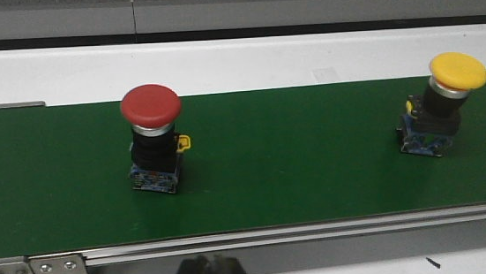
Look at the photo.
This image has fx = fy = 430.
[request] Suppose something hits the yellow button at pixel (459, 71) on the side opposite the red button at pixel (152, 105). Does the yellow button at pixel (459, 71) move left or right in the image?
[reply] left
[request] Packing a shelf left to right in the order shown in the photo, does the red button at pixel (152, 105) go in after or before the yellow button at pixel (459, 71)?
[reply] before
